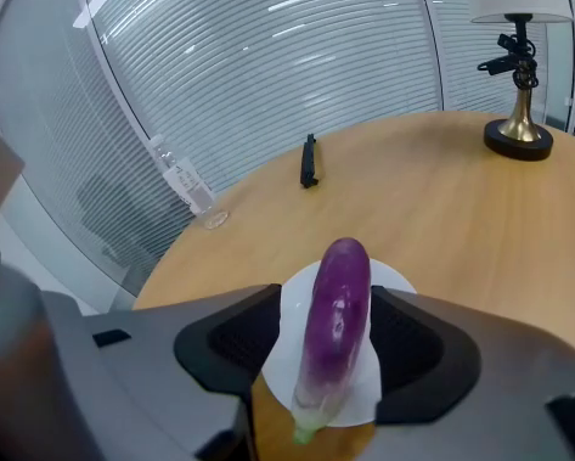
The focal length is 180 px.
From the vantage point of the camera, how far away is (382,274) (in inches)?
6.41

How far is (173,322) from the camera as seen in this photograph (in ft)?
0.183

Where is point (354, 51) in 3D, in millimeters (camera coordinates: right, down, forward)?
(186, -556, 384)

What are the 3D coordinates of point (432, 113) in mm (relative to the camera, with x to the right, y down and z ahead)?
(383, -308, 333)

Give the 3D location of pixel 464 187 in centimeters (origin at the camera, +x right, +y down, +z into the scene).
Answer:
(23.3, -4.8, 16.9)

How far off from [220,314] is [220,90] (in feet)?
2.125

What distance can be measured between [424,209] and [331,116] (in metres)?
0.502

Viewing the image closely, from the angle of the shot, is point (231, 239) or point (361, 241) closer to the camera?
point (361, 241)

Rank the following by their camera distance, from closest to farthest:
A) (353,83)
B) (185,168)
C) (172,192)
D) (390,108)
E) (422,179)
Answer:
(422,179) → (185,168) → (353,83) → (390,108) → (172,192)

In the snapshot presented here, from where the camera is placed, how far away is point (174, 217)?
2.621 feet

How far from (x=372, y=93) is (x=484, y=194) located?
21.19 inches

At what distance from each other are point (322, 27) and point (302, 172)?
0.478 metres

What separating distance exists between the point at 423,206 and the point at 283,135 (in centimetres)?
52.3

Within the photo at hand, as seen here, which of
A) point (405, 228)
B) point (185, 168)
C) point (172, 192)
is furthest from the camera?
point (172, 192)

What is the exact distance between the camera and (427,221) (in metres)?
0.177

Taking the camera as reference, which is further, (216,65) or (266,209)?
(216,65)

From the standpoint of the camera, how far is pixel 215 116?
0.532m

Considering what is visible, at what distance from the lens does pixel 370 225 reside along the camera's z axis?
220mm

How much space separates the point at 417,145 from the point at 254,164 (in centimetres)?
53.5

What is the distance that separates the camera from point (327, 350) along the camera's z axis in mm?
108

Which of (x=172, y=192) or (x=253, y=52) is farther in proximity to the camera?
(x=172, y=192)

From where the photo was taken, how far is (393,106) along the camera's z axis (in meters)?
0.493

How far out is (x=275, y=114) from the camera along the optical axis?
533 millimetres
